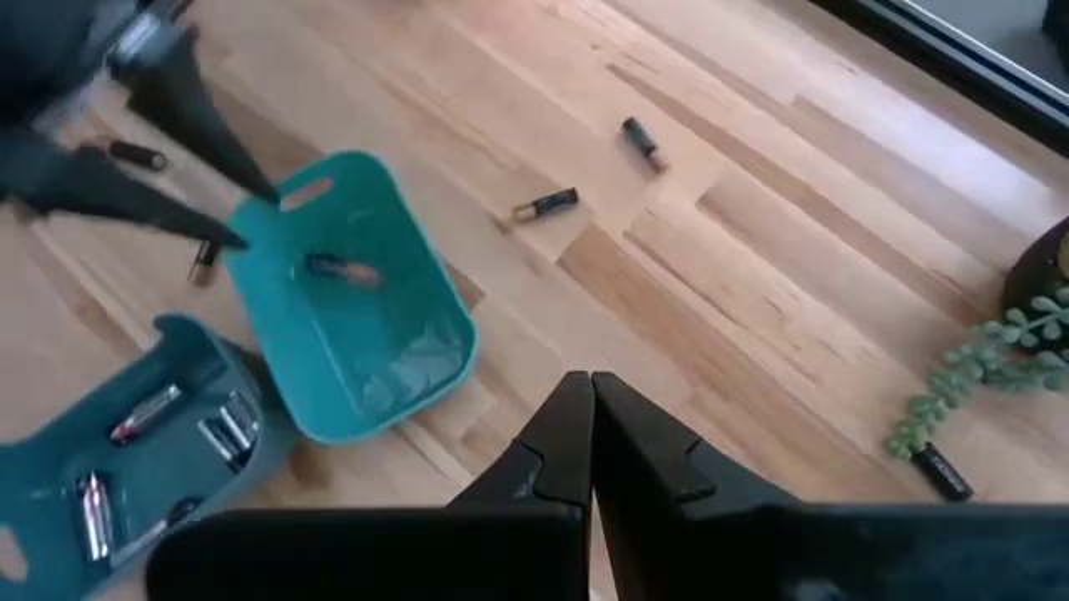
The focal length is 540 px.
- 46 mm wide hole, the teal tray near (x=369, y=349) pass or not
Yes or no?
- no
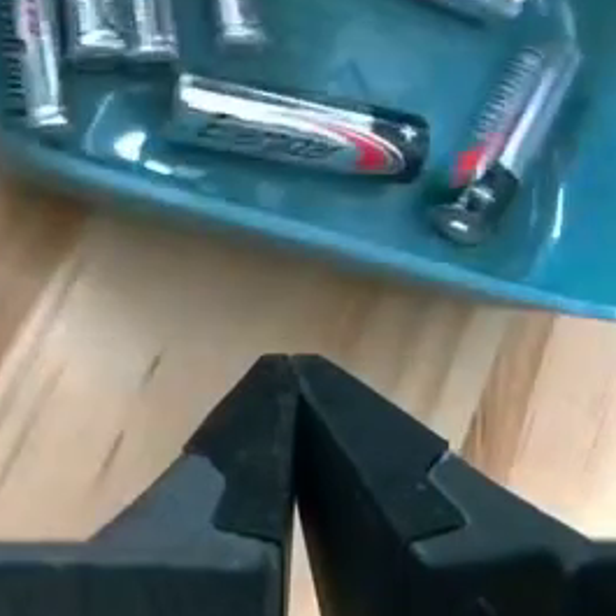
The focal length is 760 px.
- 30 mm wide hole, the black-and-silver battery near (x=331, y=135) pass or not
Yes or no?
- yes
